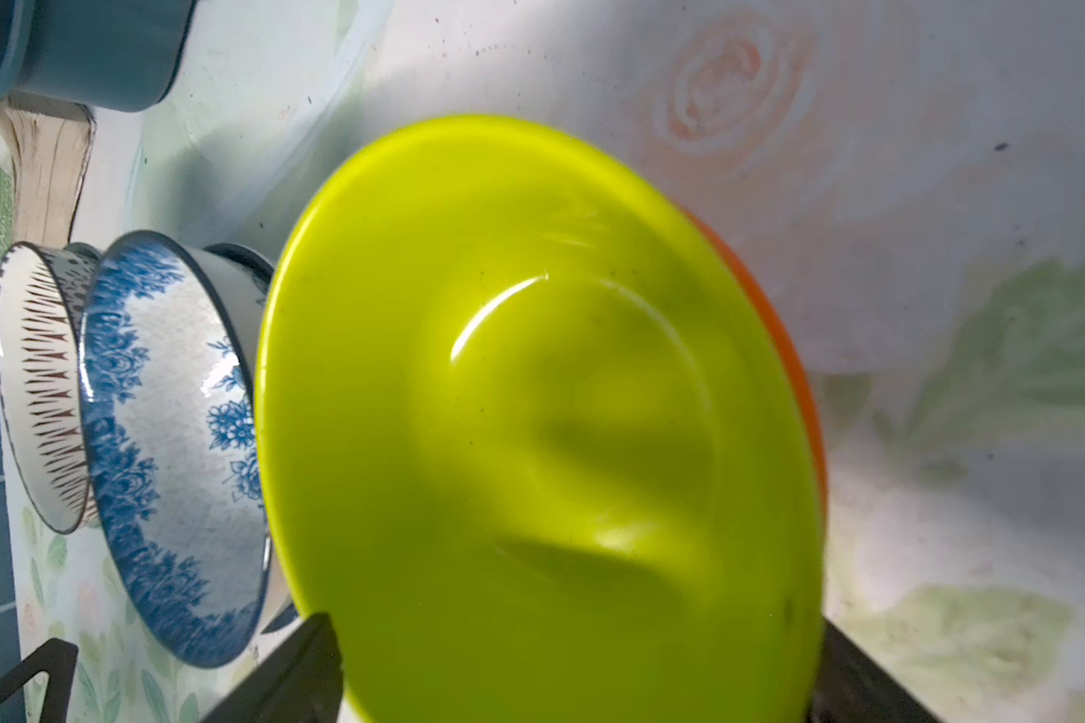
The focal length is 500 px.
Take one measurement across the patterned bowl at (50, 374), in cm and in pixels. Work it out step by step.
True size ≈ 11.9 cm
Edge pixels: (44, 522), (45, 247)
Size in the image = sqrt((45 - 44)^2 + (522 - 247)^2) = 275 px
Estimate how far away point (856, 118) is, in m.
0.12
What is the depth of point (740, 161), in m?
0.14
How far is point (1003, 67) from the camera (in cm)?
10.8
